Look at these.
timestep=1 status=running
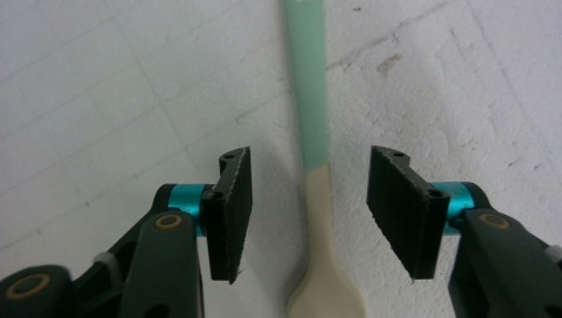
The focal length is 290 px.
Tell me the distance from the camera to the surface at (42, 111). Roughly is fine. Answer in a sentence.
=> In this image, the depth of the surface at (42, 111) is roughly 12 centimetres.
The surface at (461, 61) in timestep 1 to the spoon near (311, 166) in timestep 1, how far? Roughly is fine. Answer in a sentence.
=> distance from the surface at (461, 61) in timestep 1 to the spoon near (311, 166) in timestep 1 is roughly 7 centimetres
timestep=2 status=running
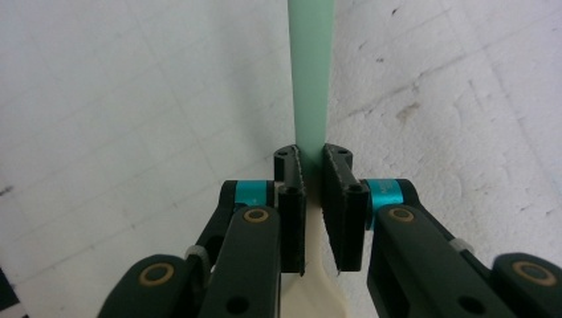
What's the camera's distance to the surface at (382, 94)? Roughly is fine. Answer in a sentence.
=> The surface at (382, 94) lies at roughly 12 centimetres from the camera.
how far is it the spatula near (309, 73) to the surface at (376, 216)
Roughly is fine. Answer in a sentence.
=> As the crow flies, the spatula near (309, 73) to the surface at (376, 216) is 4 centimetres.
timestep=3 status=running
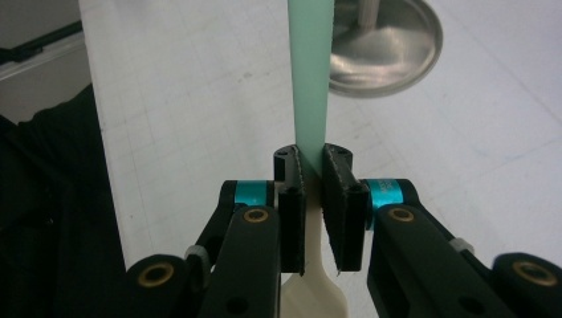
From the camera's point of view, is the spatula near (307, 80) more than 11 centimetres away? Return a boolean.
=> False
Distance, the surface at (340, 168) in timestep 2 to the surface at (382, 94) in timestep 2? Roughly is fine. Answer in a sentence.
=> The direct distance between the surface at (340, 168) in timestep 2 and the surface at (382, 94) in timestep 2 works out to 6 centimetres.
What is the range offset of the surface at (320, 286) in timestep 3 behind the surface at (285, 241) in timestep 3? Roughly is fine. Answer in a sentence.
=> Depth-wise, the surface at (320, 286) in timestep 3 exceeds the surface at (285, 241) in timestep 3 by 5 centimetres.
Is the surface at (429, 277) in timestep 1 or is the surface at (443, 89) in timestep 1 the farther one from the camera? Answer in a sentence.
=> Of the surface at (429, 277) in timestep 1 and the surface at (443, 89) in timestep 1, the more distant from the viewpoint is the surface at (443, 89) in timestep 1.
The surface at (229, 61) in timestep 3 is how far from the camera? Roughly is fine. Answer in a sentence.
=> Looking through the camera, the surface at (229, 61) in timestep 3 is about 31 centimetres away.
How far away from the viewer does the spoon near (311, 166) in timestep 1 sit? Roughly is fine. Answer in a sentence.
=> Looking through the camera, the spoon near (311, 166) in timestep 1 is about 12 centimetres away.
